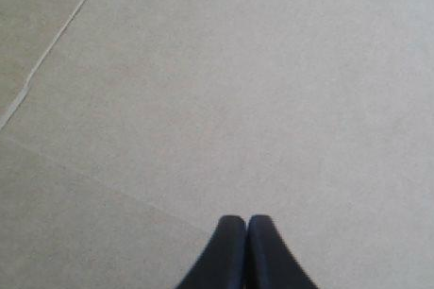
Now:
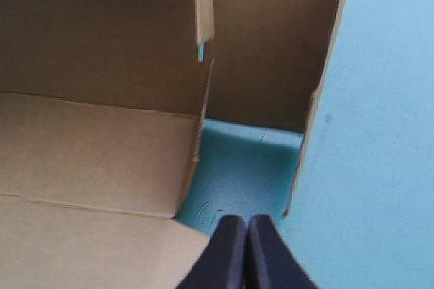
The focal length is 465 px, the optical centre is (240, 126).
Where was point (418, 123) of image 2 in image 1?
out of view
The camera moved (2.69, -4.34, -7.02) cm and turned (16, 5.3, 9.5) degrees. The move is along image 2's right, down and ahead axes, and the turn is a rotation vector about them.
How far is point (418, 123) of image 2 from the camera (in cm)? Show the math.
In image 1: out of view, so can't triangulate
Depth ≈ 45.9 cm
